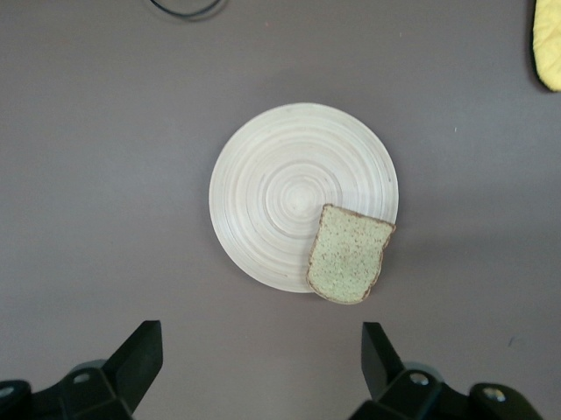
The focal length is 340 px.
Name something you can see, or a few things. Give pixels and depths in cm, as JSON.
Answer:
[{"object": "plate", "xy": [289, 188], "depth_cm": 57.2}, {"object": "toast", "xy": [351, 254], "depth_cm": 53.4}]

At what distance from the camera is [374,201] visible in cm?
54.8

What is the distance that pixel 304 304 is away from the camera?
0.599m

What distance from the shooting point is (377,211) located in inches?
21.61

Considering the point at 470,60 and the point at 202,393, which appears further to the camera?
the point at 202,393

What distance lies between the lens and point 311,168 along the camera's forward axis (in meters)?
0.563

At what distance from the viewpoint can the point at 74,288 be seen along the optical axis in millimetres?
613

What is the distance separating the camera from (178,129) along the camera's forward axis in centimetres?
58.1

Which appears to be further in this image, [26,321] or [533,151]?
[26,321]

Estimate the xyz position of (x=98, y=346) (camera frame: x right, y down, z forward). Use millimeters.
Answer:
(-341, 246, 621)

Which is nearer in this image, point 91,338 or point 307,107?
point 307,107

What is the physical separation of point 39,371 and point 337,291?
1.891 feet

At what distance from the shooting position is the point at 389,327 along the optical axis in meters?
0.594

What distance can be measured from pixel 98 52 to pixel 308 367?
2.168 ft

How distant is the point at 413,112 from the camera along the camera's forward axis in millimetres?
561

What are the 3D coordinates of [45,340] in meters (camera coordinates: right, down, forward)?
(-0.442, 0.236, 0.625)

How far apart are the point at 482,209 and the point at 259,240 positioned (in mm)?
380

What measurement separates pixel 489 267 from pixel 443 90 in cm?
30.9
